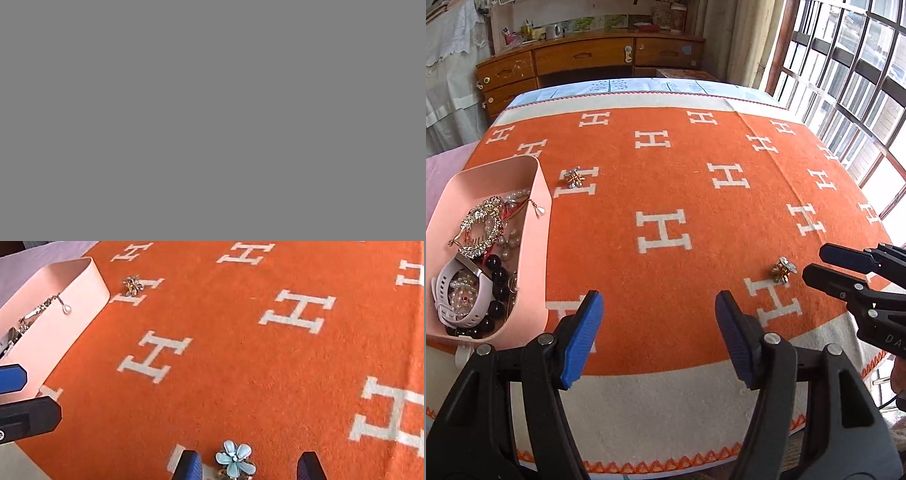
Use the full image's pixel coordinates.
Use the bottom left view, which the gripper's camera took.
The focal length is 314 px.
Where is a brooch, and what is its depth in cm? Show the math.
Pixel: (234, 462)
Endpoints: (225, 441), (246, 479)
Span in pixels = sqrt((246 - 225)^2 + (479 - 441)^2) = 43 px
Real span ≈ 2.2 cm
Distance = focal length * real span / span in pixels = 314 * 2.2 / 43 = 16.1 cm
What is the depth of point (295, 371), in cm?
19.6
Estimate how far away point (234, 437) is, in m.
0.175
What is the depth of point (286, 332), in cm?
21.9
